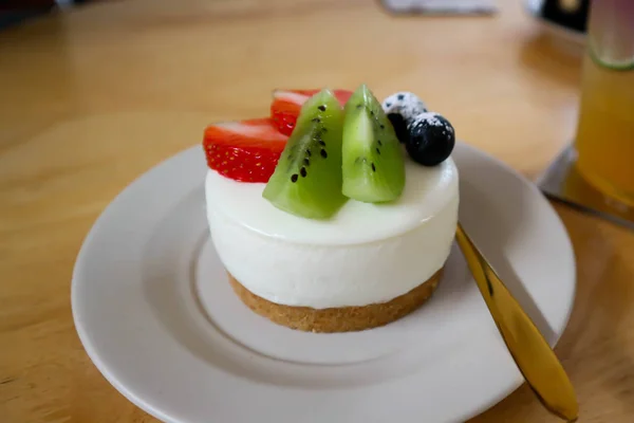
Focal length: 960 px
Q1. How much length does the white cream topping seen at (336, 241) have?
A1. Approx. 7.2 cm

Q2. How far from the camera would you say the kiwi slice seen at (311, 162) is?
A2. Approx. 28.5 cm

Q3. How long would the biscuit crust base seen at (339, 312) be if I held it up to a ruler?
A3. Approx. 5.9 cm

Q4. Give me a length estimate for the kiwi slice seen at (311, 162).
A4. Approx. 3.8 cm

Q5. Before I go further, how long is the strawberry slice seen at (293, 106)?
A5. Approx. 2.8 cm

